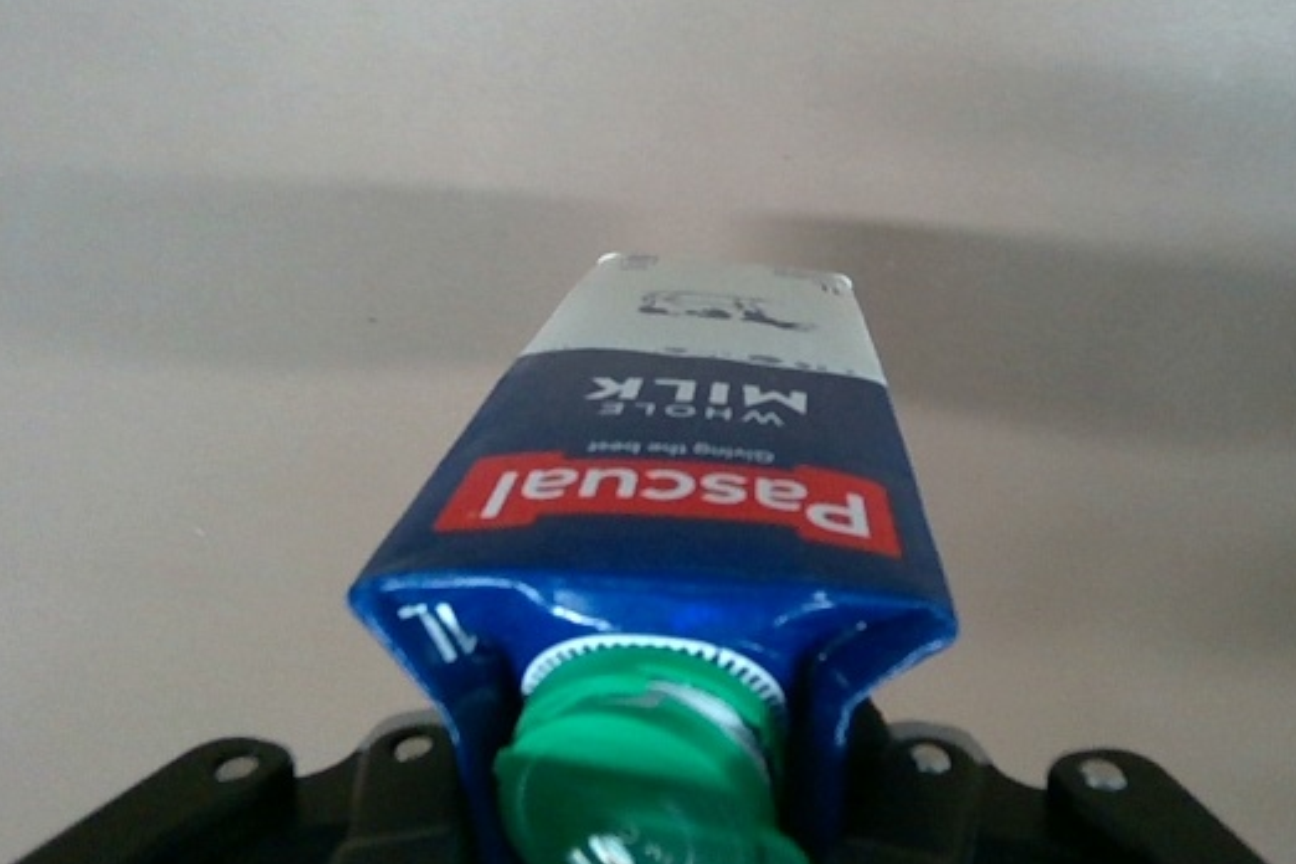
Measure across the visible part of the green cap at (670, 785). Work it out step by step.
Real size ≈ 3.0 cm
Edges: (497, 785), (773, 785)
Apparent size = 773 - 497 = 276 px
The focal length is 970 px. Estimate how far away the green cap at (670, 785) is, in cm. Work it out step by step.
Distance = focal length × real size / apparent size = 970 × 3.0 / 276 = 10.5 cm
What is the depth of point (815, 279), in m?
0.237
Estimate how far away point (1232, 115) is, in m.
0.412
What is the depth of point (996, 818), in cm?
11.1
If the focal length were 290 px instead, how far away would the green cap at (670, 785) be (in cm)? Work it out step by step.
Distance = focal length × real size / apparent size = 290 × 3.0 / 276 = 3.2 cm
